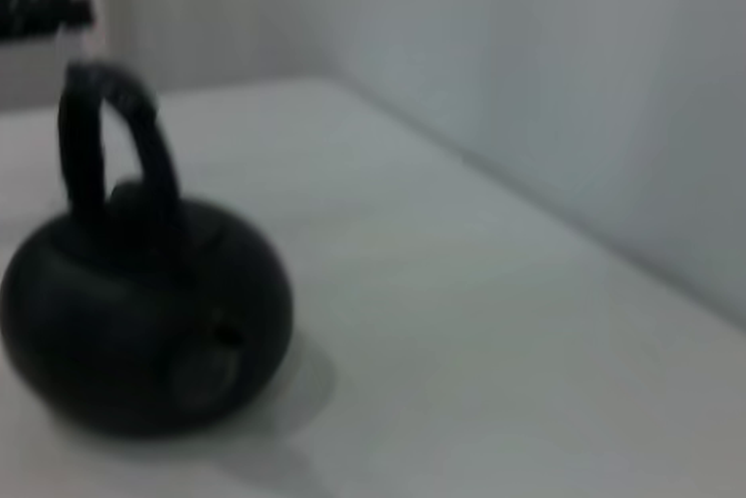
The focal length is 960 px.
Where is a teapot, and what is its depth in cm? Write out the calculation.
Location: (144, 328)
Endpoints: (39, 228), (292, 305)
Span in the image = sqrt((292 - 39)^2 + (305 - 228)^2) = 264 px
Physical span: about 11.5 cm
Distance from the camera = focal length * physical span / span in the image = 960 * 11.5 / 264 = 41.8 cm
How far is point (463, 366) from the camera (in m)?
0.487
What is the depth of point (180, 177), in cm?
69.1
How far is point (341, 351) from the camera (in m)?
0.498
